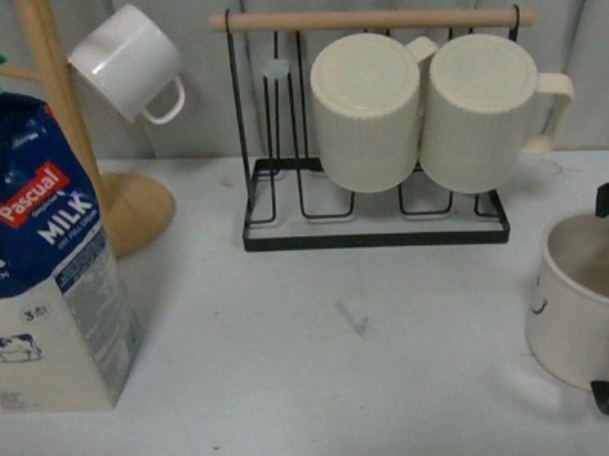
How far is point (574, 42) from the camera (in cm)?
54.2
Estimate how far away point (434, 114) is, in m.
0.428
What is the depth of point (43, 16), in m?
0.423
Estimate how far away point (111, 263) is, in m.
0.370
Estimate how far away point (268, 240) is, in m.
0.531
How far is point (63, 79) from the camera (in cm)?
45.0
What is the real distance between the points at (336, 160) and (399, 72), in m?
0.078
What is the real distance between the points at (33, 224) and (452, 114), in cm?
26.9
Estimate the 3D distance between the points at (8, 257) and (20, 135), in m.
0.073
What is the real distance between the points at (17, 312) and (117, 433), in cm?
10.6
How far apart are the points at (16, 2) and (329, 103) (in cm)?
23.4
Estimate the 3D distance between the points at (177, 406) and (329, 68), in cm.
24.7
